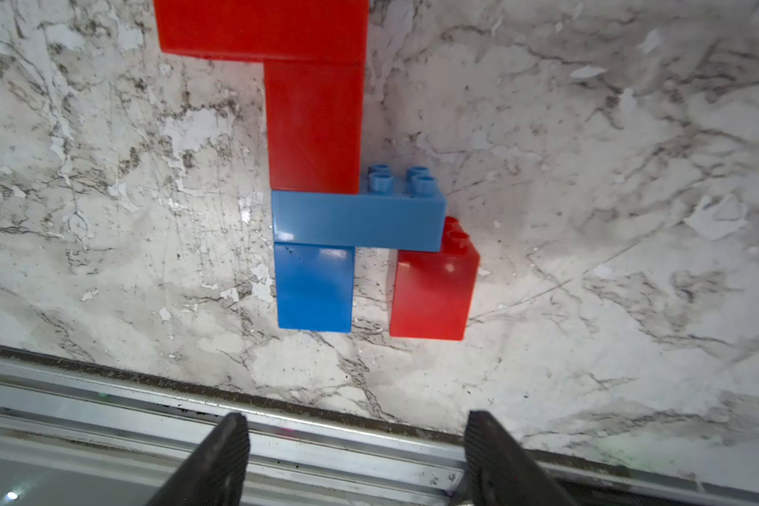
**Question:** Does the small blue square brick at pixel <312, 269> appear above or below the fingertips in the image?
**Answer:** Above

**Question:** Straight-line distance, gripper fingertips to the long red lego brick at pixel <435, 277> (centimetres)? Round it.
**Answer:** Approximately 6 centimetres

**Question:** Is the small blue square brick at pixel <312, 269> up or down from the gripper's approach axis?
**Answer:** Up

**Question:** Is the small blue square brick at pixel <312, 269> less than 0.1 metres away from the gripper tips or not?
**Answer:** Yep

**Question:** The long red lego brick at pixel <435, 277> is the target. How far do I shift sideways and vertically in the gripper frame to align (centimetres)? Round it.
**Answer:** Right by 3 centimetres / up by 2 centimetres

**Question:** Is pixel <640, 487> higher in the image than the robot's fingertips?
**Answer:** Nope

